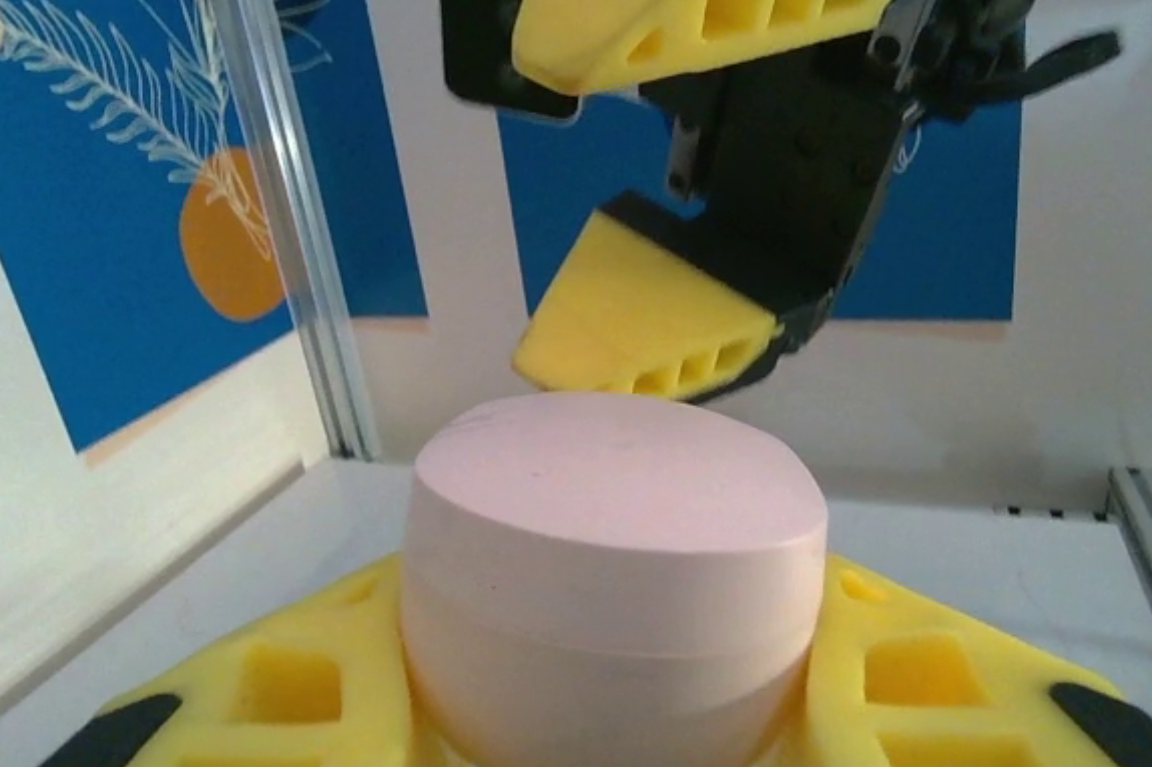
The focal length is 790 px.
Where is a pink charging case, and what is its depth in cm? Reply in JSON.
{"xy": [615, 553], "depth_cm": 5.8}
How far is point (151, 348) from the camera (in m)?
0.654
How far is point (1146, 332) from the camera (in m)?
0.584
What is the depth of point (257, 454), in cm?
76.4
